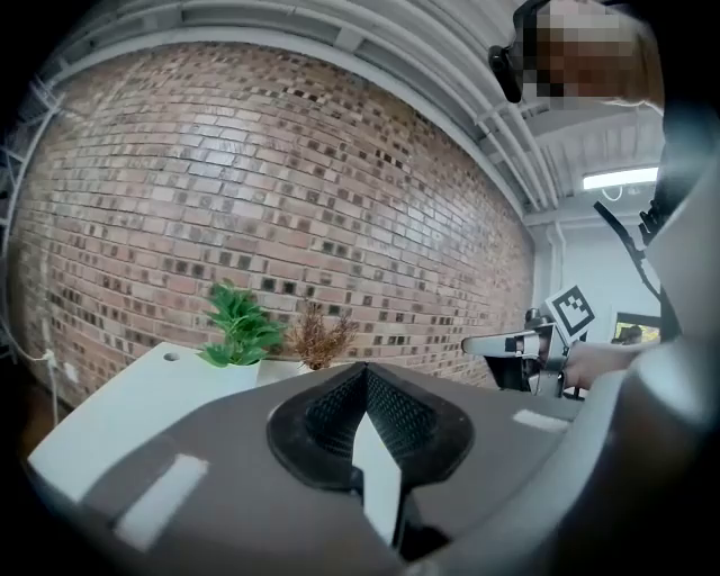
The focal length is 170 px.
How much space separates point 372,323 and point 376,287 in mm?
165

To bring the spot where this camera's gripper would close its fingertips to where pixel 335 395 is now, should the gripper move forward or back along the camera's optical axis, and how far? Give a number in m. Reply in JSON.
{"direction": "back", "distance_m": 0.034}

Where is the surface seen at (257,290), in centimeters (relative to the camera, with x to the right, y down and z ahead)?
(-37.2, 2.4, 54.5)

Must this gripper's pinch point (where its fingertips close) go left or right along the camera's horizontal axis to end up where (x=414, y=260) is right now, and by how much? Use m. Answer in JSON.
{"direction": "right", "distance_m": 0.259}

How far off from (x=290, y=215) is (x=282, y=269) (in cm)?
20.3

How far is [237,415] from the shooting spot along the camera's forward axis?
0.048m

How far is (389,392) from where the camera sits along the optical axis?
80mm

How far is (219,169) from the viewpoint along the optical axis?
0.441 m

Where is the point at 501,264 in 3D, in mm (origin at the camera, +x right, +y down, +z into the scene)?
(1325, -183, 1353)

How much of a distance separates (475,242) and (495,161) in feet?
3.727

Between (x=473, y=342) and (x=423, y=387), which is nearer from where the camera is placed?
(x=423, y=387)

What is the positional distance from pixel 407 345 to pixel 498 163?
2143 mm

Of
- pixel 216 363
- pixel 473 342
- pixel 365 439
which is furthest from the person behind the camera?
pixel 365 439

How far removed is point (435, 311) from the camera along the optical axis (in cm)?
93.9

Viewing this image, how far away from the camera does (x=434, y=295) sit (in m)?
0.927

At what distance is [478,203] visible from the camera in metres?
1.135

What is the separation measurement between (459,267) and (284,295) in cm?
103.3

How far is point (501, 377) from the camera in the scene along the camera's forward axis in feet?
0.654

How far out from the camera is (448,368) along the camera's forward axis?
1050 mm

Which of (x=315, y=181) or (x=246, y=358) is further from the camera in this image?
(x=315, y=181)

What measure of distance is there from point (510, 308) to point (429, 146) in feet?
5.932

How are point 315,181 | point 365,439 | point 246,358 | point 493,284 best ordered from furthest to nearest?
point 493,284 → point 315,181 → point 365,439 → point 246,358

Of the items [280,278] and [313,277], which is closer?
[280,278]

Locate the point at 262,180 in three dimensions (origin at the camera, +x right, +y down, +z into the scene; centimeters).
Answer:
(-36.8, -38.4, 51.8)

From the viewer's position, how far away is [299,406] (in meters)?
0.059

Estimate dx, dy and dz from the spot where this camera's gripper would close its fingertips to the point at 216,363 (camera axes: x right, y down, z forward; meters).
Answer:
(-0.340, 0.129, 0.185)

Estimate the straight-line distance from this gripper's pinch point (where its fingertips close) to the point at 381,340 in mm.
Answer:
714
